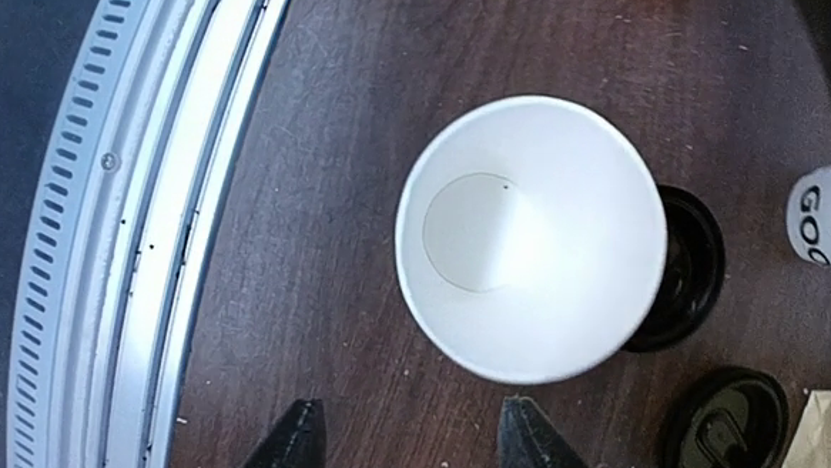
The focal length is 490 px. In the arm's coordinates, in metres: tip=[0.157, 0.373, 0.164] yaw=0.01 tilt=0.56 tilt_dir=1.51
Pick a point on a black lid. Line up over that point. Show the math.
Black lid: pixel (724, 433)
Where the gripper would land: (398, 314)
Offset right in the image ≈ 0.196 m
Offset up in the image ≈ -0.091 m
Image right, in the arm's axes = (cos(yaw), sin(yaw)) = (cos(0.01), sin(0.01)) = (1.000, 0.010)
Image up, in the arm's axes = (-sin(yaw), cos(yaw)) = (-0.010, 1.000)
Move = offset right × image right + offset up × image up = 0.196 × (1.000, 0.010) + (-0.091) × (-0.010, 1.000) = (0.197, -0.089) m
Goal = tip + move = (0.157, 0.373) + (0.197, -0.089) = (0.354, 0.284) m
Distance to move = √(0.197² + (-0.089)²) = 0.216 m
Lined up to begin with (within 0.02 m)? 0.216 ≥ 0.02, so no
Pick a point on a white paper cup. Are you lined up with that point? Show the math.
White paper cup: pixel (818, 209)
Where the gripper would land: (398, 314)
Offset right in the image ≈ 0.256 m
Offset up in the image ≈ 0.042 m
Image right, in the arm's axes = (cos(yaw), sin(yaw)) = (cos(0.01), sin(0.01)) = (1.000, 0.010)
Image up, in the arm's axes = (-sin(yaw), cos(yaw)) = (-0.010, 1.000)
Move = offset right × image right + offset up × image up = 0.256 × (1.000, 0.010) + 0.042 × (-0.010, 1.000) = (0.256, 0.045) m
Goal = tip + move = (0.157, 0.373) + (0.256, 0.045) = (0.413, 0.418) m
Distance to move = √(0.256² + 0.045²) = 0.260 m
Lined up (within 0.02 m)? 0.260 ≥ 0.02, so no
